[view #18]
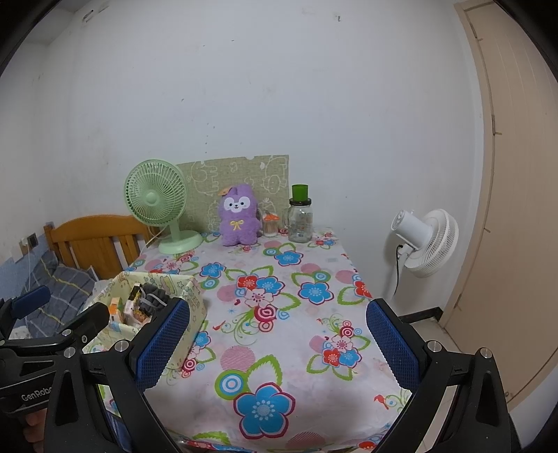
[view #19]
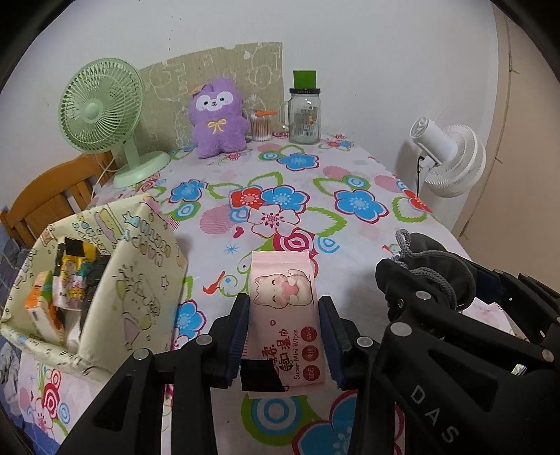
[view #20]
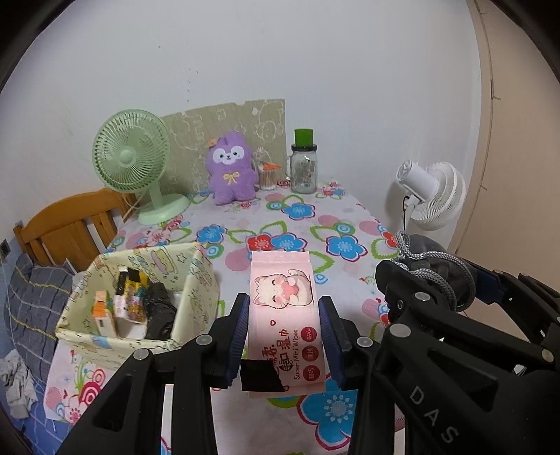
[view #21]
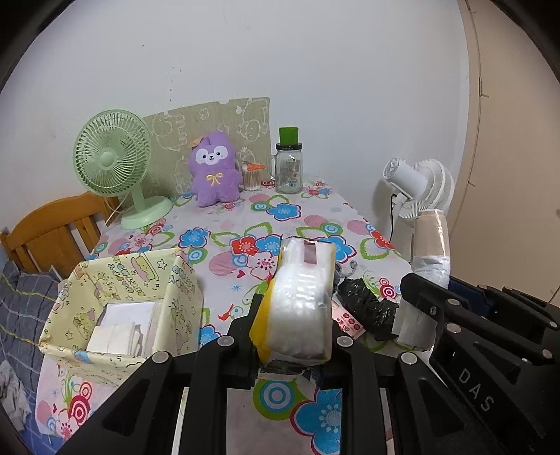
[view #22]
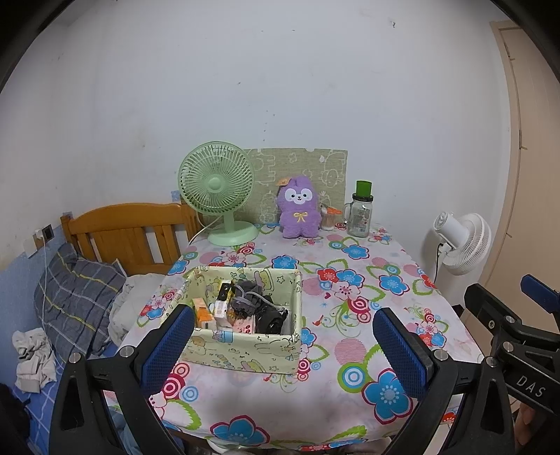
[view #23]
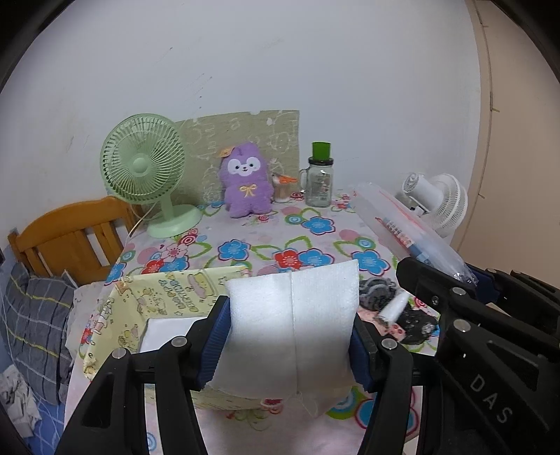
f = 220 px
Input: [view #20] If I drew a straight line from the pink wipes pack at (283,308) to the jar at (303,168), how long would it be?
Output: 51.9cm
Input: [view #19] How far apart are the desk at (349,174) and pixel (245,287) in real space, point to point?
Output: 27.7cm
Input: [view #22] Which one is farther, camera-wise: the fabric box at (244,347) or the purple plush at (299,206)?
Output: The purple plush
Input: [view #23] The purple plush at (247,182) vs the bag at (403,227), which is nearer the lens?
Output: The bag
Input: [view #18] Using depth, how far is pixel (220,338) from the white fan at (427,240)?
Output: 75.9cm
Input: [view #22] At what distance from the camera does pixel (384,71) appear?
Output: 55.2cm
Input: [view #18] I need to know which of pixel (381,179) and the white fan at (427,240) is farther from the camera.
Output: Pixel (381,179)
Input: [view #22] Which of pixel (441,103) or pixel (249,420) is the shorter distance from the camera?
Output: Pixel (249,420)
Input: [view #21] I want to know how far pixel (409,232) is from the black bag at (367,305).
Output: 104.6cm
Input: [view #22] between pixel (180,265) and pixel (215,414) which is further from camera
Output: Pixel (180,265)
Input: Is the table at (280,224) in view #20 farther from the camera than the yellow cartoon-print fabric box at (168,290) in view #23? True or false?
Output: True
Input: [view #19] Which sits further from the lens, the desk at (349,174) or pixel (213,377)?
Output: The desk at (349,174)
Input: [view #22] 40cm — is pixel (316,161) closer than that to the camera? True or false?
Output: False
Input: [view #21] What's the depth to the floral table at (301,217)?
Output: 49.2cm
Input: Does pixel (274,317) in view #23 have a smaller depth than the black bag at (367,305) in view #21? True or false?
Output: True
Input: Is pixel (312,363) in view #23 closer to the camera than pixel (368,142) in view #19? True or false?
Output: True
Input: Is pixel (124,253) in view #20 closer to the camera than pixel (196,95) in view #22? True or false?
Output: True
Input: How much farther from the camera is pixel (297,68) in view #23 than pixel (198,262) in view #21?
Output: 12.6cm
